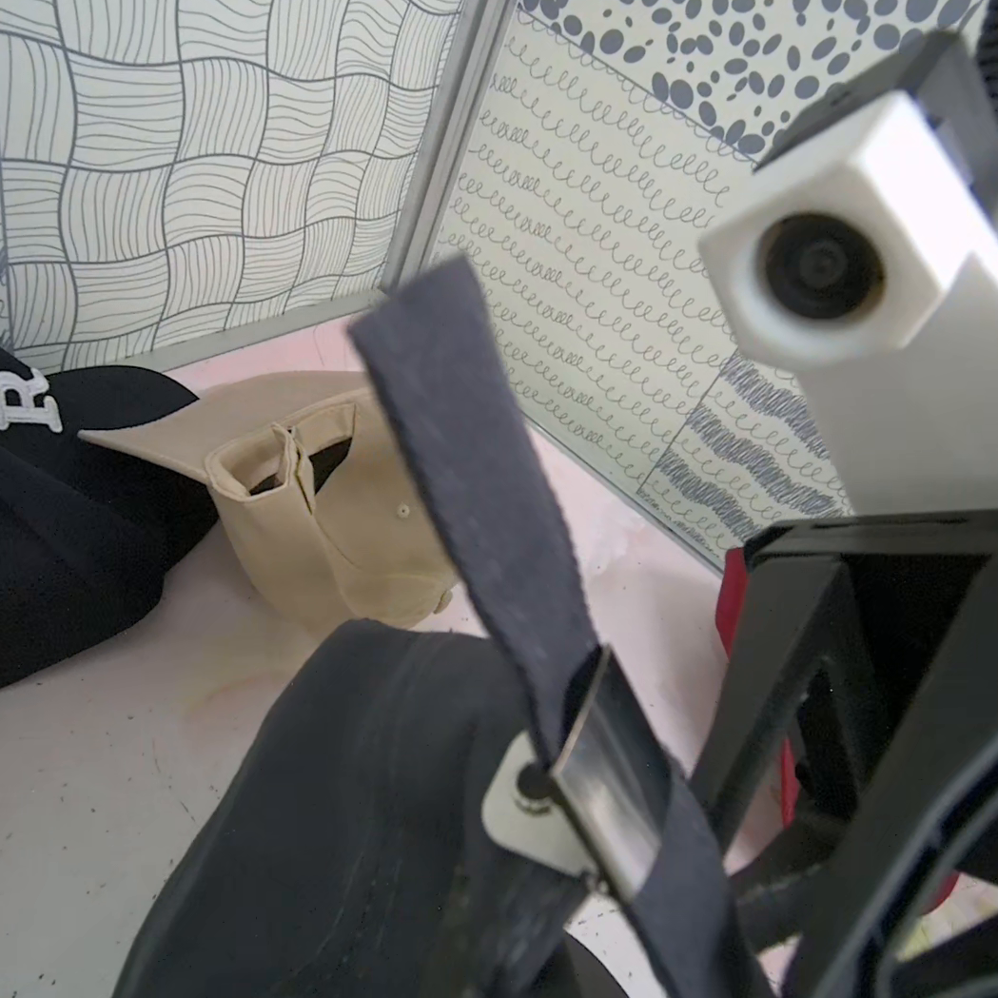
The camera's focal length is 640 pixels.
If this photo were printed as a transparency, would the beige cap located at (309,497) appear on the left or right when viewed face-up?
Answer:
Left
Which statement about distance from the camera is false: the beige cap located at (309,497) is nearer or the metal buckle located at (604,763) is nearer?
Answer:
The beige cap is nearer
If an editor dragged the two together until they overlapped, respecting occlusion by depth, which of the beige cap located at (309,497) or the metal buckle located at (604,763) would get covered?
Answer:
The beige cap
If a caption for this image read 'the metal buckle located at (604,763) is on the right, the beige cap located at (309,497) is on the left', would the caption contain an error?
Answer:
No
